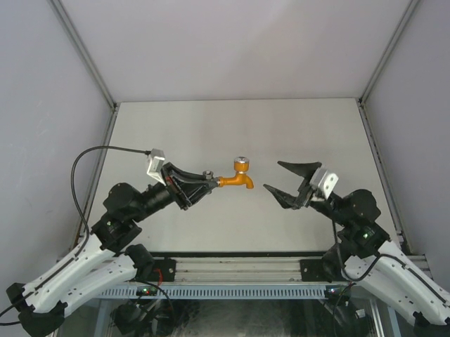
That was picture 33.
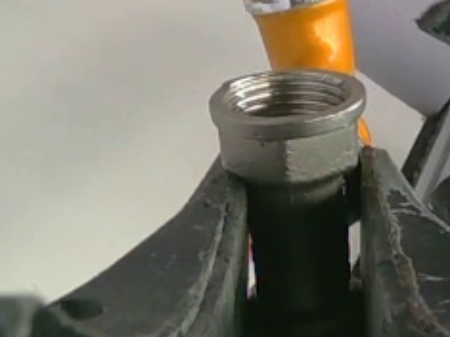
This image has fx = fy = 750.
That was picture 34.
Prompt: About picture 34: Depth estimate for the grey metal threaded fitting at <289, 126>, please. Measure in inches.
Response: approx. 4.6 inches

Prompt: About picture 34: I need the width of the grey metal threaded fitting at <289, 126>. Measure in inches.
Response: approx. 0.9 inches

